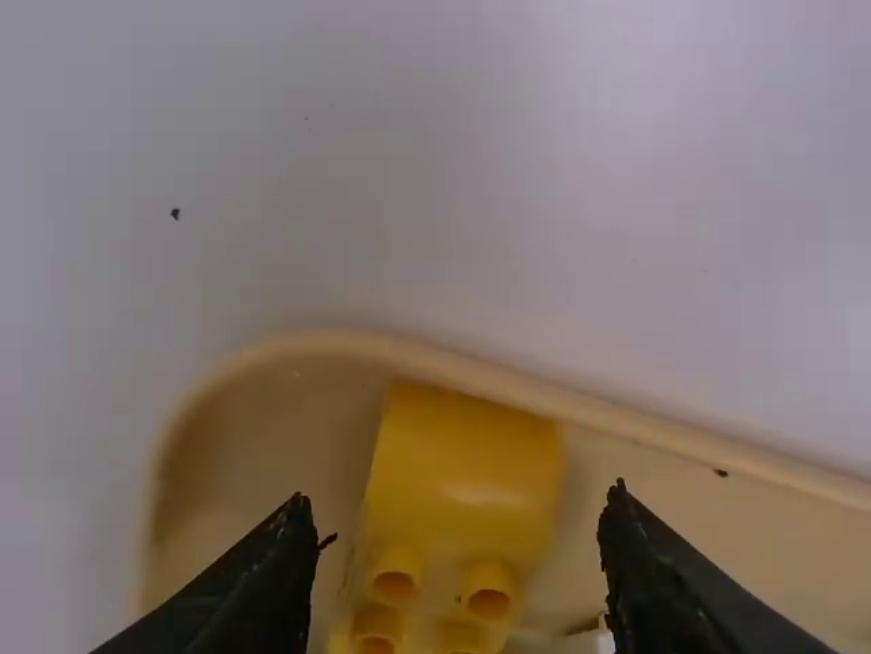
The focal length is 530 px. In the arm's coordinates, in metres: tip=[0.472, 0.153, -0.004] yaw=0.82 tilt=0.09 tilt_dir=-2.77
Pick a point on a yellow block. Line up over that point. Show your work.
Yellow block: pixel (466, 470)
Spot straight below the gripper: (449, 525)
Error right in the image ≈ 0.003 m
Error up in the image ≈ 0.017 m
Image right, in the arm's axes = (cos(yaw), sin(yaw)) = (cos(0.82), sin(0.82)) = (0.682, 0.731)
Image up, in the arm's axes = (-sin(yaw), cos(yaw)) = (-0.731, 0.682)
Move = error right × image right + error up × image up = 0.003 × (0.682, 0.731) + 0.017 × (-0.731, 0.682) = (-0.010, 0.014) m
Goal = tip + move = (0.472, 0.153) + (-0.010, 0.014) = (0.462, 0.167) m
Length of the move = √((-0.010)² + 0.014²) = 0.017 m
Lined up before the move (within 0.02 m)? 0.017 < 0.02, so yes
